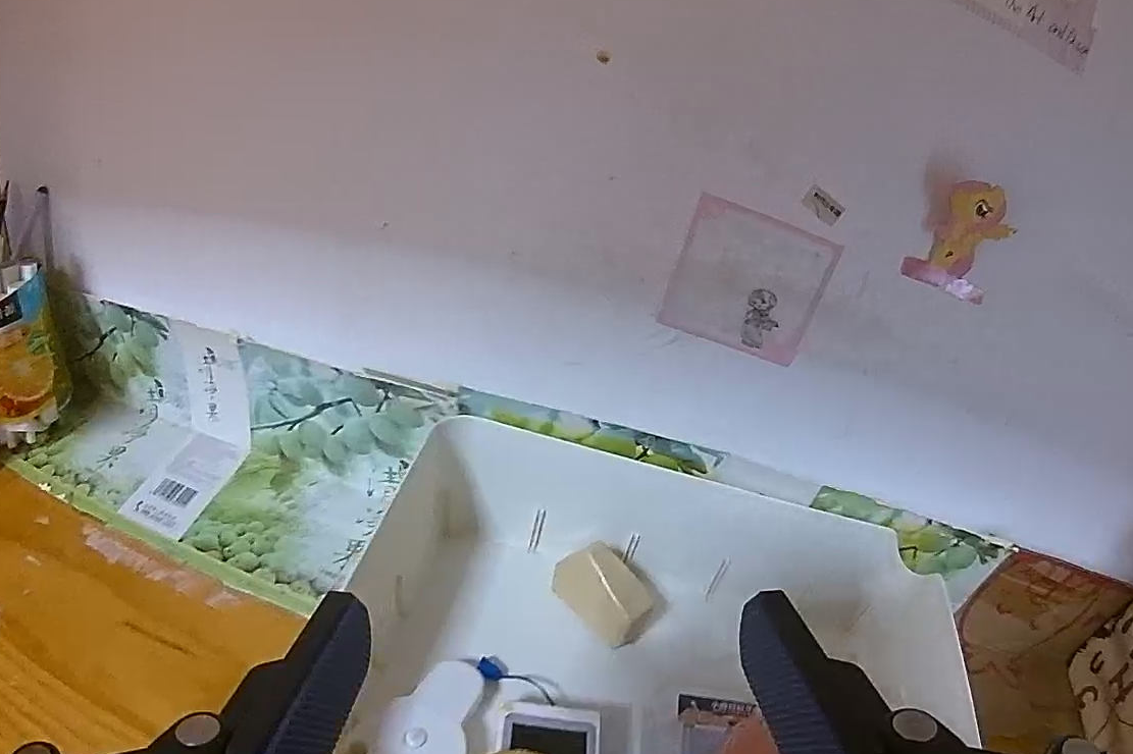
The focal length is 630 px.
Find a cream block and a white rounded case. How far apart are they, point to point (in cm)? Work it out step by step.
Cream block: pixel (609, 592), depth ≈ 34.1 cm
White rounded case: pixel (435, 724), depth ≈ 28.0 cm
Gap in the image plane ≈ 10.4 cm
Depth gap = 34.1 - 28.0 = 6.1 cm
Straight-line distance = √(gap in the image plane² + depth gap²) = √(10.4² + 6.1²) = 12.1 cm
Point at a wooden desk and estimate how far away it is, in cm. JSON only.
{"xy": [68, 653], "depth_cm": 27.1}
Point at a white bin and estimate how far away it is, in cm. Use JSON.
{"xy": [446, 470], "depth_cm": 36.9}
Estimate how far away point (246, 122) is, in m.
0.286
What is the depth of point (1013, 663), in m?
0.379
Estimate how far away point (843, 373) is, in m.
0.303
